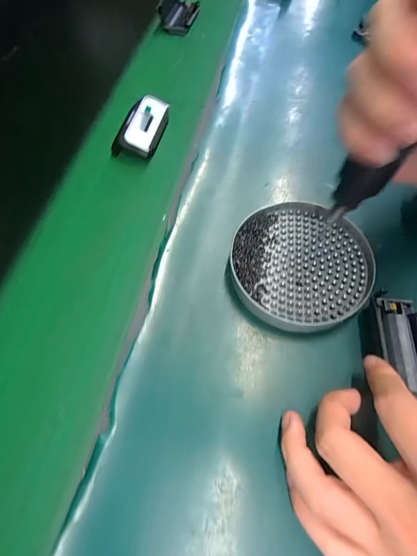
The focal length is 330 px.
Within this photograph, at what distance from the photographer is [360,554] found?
0.585 feet

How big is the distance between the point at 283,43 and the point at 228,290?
36.6 cm

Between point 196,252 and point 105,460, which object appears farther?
point 196,252

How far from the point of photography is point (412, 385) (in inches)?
9.25

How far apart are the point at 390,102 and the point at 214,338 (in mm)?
192

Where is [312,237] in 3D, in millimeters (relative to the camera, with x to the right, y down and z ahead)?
(91, -36, 290)

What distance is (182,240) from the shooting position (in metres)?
0.292

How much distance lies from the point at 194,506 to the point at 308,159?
1.058 ft

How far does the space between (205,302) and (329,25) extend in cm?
45.8

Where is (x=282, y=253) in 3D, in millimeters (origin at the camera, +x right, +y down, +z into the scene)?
(63, -21, 282)

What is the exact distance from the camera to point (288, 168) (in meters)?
0.341

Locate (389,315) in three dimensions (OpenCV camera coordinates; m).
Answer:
(0.144, 0.030, 0.263)

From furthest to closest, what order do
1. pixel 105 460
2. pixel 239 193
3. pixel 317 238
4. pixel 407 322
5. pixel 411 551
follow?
pixel 239 193, pixel 317 238, pixel 407 322, pixel 105 460, pixel 411 551

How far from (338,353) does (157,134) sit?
0.936 feet

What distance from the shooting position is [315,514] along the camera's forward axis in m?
0.186

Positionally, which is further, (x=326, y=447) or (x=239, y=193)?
(x=239, y=193)

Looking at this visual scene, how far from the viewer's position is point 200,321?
272 millimetres

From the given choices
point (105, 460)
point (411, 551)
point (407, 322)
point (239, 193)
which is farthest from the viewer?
point (239, 193)

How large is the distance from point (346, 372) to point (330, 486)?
8.8 cm

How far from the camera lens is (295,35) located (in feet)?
1.460

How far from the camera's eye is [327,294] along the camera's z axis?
0.265m

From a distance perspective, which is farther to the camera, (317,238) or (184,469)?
(317,238)

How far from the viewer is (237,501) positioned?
0.211 m
